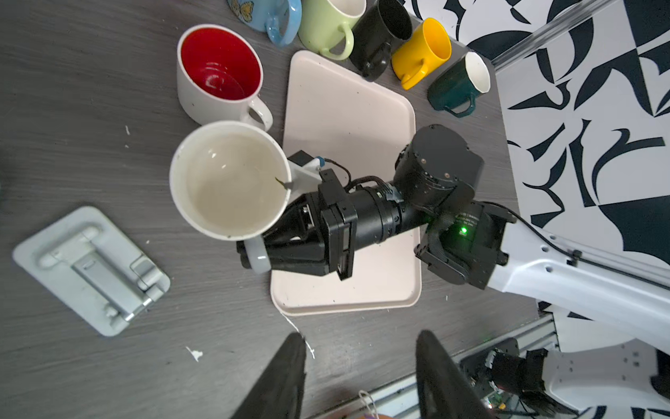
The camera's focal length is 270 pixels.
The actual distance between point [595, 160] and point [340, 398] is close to 77.7 centimetres.
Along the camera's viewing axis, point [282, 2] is 34.2 centimetres out.
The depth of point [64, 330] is 27.6 centimetres.
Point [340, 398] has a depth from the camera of 38.9 centimetres.
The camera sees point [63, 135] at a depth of 29.4 centimetres.
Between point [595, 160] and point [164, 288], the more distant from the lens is point [595, 160].
